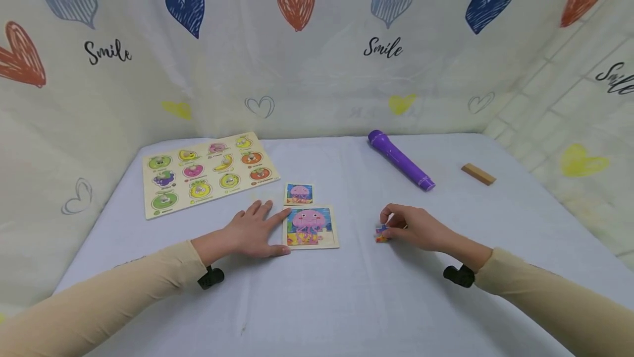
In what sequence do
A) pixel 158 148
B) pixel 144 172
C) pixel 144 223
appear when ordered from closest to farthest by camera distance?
pixel 144 223 → pixel 144 172 → pixel 158 148

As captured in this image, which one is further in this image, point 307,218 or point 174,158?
point 174,158

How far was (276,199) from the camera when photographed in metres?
0.527

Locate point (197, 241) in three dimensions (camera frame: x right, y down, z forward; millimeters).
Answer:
(-159, 99, 331)

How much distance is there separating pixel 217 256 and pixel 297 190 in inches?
9.71

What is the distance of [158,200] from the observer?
513 millimetres

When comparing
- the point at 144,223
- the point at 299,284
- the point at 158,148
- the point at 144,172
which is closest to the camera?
the point at 299,284

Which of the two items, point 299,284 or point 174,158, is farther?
point 174,158

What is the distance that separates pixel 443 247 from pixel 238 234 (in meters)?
0.316

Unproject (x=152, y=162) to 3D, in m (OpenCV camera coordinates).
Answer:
(-0.401, -0.045, 0.595)

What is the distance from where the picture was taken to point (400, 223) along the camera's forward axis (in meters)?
0.441

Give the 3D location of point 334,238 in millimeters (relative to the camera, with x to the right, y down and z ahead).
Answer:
(49, 131, 455)

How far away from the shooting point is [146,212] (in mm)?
494

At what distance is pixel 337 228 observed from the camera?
0.472 metres

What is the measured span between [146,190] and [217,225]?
8.39 inches

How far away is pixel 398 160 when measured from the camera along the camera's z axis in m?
0.596

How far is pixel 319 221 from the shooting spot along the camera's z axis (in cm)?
48.4

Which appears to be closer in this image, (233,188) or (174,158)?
(233,188)

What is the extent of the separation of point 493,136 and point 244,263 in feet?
2.585

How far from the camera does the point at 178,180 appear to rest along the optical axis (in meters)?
0.554

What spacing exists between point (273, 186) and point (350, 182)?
0.186 metres

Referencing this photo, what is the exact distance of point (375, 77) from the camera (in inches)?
23.21

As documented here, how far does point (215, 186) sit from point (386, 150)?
44.4 cm
